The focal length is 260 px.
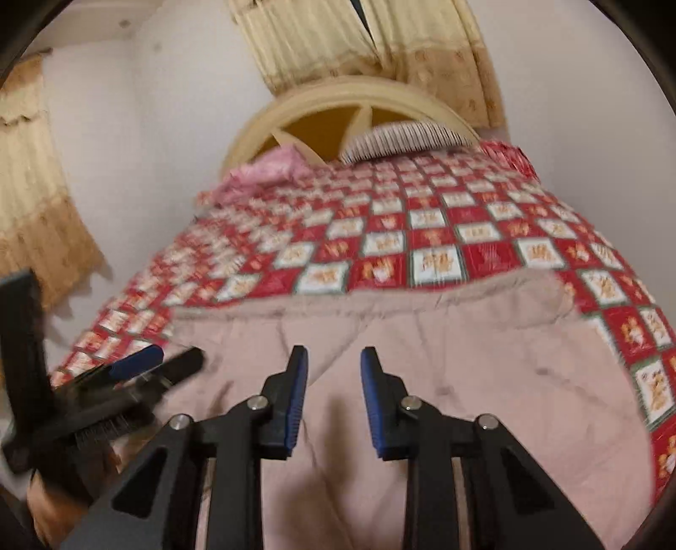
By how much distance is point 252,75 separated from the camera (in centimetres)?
129.0

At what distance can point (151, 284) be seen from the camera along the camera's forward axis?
0.725m

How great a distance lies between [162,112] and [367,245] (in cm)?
225.4

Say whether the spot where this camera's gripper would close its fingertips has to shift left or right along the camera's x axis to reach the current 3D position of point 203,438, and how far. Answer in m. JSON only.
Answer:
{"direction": "left", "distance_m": 0.040}

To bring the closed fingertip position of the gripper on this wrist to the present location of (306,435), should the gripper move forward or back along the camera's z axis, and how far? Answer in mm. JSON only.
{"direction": "forward", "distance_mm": 68}

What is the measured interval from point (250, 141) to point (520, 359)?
1.916 metres

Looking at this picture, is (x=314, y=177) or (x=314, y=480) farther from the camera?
(x=314, y=177)

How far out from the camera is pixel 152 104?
4.567 ft

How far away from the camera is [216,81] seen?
4.323ft

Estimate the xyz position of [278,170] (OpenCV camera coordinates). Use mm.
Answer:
(-275, -625, 1253)

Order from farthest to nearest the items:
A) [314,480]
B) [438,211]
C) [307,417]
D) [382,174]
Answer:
[382,174] > [438,211] > [307,417] > [314,480]

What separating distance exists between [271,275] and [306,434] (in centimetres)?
36.9

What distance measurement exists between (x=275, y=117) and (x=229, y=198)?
671 mm

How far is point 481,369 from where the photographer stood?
212 mm

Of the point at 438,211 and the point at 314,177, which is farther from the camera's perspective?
the point at 314,177

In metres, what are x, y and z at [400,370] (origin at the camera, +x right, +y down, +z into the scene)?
(0.070, 0.083, 0.245)

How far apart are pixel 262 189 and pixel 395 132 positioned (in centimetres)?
76.2

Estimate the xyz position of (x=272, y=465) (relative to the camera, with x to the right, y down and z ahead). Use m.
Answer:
(-0.050, 0.151, 0.180)

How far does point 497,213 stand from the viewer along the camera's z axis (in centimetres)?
47.9

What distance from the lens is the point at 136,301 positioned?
65.7 centimetres

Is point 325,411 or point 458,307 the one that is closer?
point 325,411

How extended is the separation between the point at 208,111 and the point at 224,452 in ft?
7.151

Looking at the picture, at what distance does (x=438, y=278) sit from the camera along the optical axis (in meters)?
0.369

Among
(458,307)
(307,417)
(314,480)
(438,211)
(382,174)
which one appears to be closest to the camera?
(314,480)

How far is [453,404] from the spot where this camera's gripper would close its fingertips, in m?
0.130

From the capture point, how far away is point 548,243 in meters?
0.346

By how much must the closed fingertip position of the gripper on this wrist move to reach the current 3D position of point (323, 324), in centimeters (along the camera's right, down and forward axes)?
(-1.1, 1.0, 20.9)
